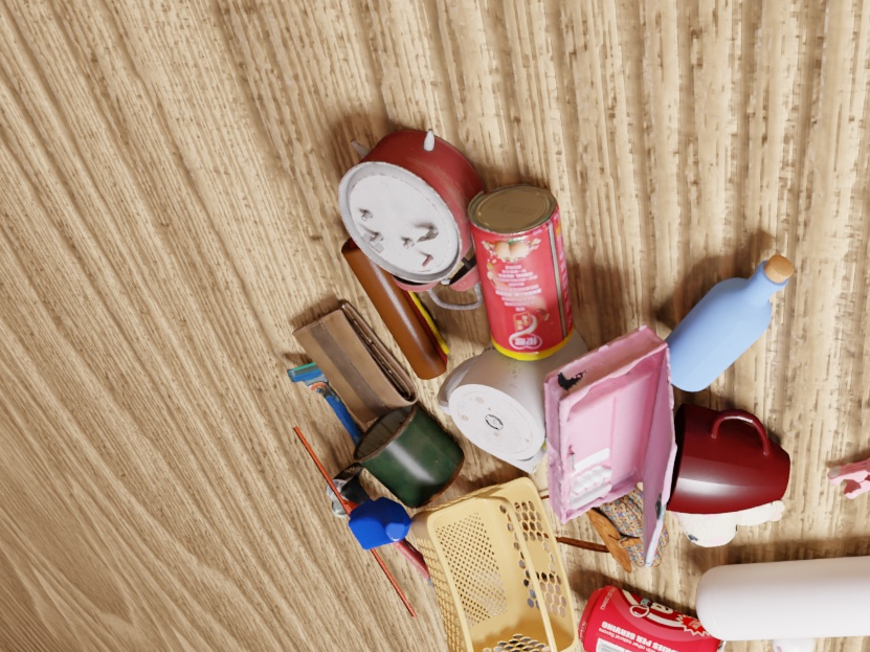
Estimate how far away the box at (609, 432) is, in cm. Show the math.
Opposite edges: (639, 327), (648, 566)
Real span ≈ 18.7 cm
Span in the image = sqrt((648 - 639)^2 + (566 - 327)^2) = 239 px
Focal length ≈ 960 px
Depth = focal length * real span / span in the image = 960 * 18.7 / 239 = 75.1 cm
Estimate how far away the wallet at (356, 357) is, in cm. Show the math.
Opposite edges: (321, 316), (392, 410)
Real span ≈ 11.6 cm
Span in the image = sqrt((392 - 321)^2 + (410 - 316)^2) = 118 px
Depth = focal length * real span / span in the image = 960 * 11.6 / 118 = 94.4 cm
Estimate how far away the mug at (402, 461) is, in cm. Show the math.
Opposite edges: (376, 419), (446, 488)
Real span ≈ 10.0 cm
Span in the image = sqrt((446 - 376)^2 + (488 - 419)^2) = 98 px
Depth = focal length * real span / span in the image = 960 * 10.0 / 98 = 98.0 cm
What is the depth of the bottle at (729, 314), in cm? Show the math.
Opposite edges: (785, 257), (671, 382)
Real span ≈ 12.0 cm
Span in the image = sqrt((785 - 671)^2 + (382 - 257)^2) = 169 px
Depth = focal length * real span / span in the image = 960 * 12.0 / 169 = 68.2 cm
